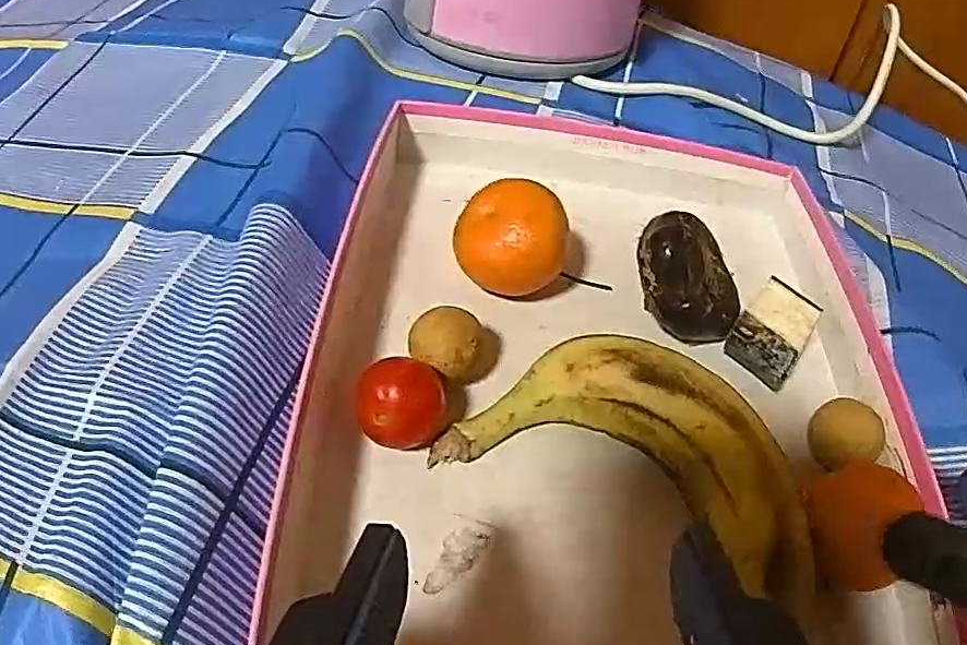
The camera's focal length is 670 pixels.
Operator: Suppose the picture is spun 180°: on which side of the banana near (653, 397) does the small red fruit near (398, 397) land, left or right?
A: left
B: right
Robot: B
Operator: Turned a quarter turn clockwise, would the banana near (653, 397) sit above the small red fruit near (398, 397) in the picture?
A: no
B: yes
Robot: A
